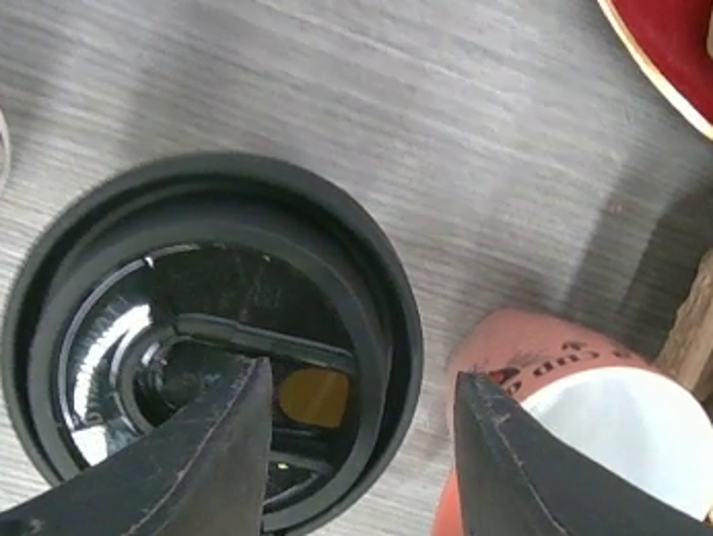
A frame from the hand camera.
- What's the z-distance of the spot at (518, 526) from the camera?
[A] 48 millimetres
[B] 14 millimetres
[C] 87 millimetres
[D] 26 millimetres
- C
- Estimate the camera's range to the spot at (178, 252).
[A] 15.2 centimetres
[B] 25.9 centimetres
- A
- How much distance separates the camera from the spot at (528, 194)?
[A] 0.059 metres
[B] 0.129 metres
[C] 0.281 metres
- C
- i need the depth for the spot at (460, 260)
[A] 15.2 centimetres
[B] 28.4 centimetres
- B
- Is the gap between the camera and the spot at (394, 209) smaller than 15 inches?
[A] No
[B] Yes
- B
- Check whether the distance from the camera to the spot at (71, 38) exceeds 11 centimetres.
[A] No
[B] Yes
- B
